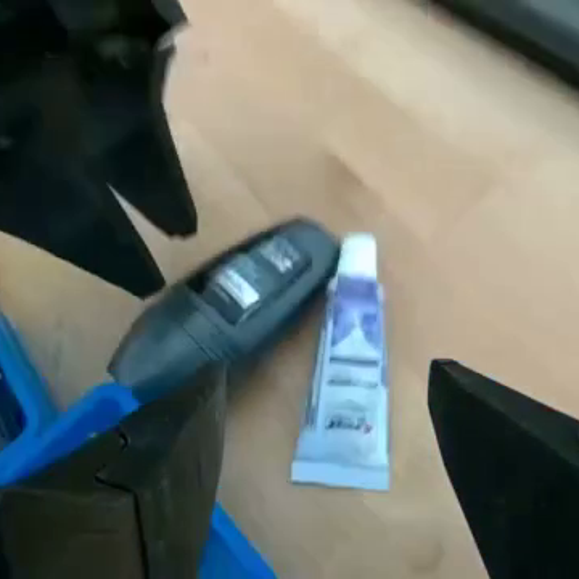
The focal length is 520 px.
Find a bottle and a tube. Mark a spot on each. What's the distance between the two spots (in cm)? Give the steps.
Bottle: pixel (225, 306), depth ≈ 19.8 cm
Tube: pixel (346, 362), depth ≈ 20.3 cm
Offset across the image ≈ 5.1 cm
Depth offset = 20.3 − 19.8 = 0.5 cm
Straight-line distance = √(offset across the image² + depth offset²) = √(5.1² + 0.5²) = 5.1 cm
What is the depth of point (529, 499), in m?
0.071
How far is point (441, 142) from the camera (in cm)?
26.3
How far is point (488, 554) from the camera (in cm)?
8.3
